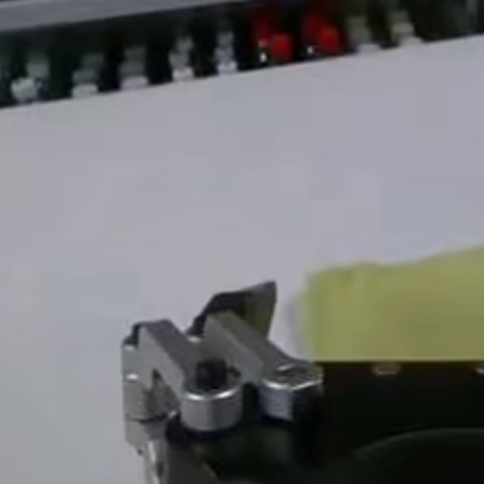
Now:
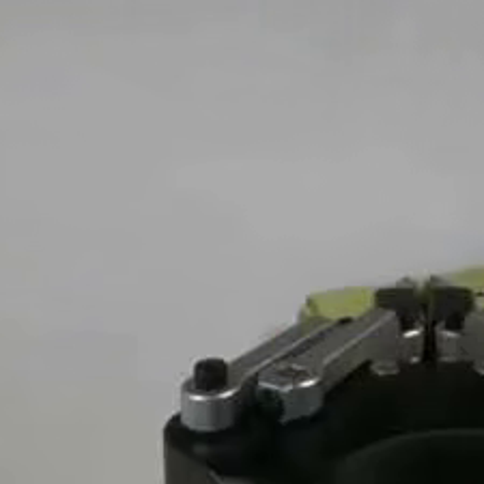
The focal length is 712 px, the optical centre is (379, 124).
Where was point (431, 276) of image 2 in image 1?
out of view
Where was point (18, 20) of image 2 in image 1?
[92, 137]
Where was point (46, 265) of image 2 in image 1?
[112, 426]
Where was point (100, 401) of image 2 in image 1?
out of view
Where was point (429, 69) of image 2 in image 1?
out of view
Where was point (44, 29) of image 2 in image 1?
[116, 144]
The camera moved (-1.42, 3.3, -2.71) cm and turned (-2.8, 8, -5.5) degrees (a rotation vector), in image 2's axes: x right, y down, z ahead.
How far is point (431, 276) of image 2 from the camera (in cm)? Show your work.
In image 1: out of view, so can't triangulate
Depth by eye: about 29.1 cm
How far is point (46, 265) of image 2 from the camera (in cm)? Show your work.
In image 1: (112, 426)
Lens distortion: small
Corrected for the turn = (112, 426) rotated by (2.8, -8, 5.5) degrees = (-30, 372)
Shift in y = 372 - 265 = 107 px
Pixels from centre = 372 - 124 = 248 px
Depth = (focal length * move down - pixels from centre * move ahead) / shift = (712 * 3.3 - 248 * (-2.71)) / 107 = (2349.6 - (-672.08)) / 107 = 3021.68 / 107 = 28.2 cm
